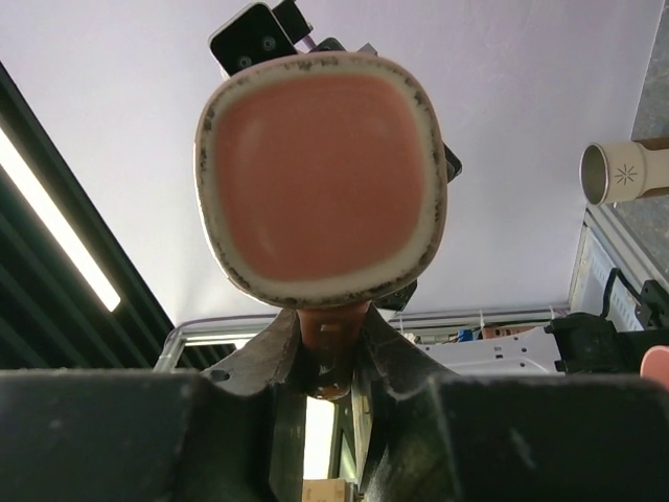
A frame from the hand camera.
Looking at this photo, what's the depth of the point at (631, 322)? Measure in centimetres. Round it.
approx. 60 centimetres
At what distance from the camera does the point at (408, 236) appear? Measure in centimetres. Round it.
approx. 8 centimetres
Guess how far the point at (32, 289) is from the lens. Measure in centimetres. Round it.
approx. 189 centimetres
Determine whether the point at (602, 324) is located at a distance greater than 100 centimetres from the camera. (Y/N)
N
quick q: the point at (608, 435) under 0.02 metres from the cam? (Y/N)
N
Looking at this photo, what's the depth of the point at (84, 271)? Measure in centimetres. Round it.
approx. 219 centimetres
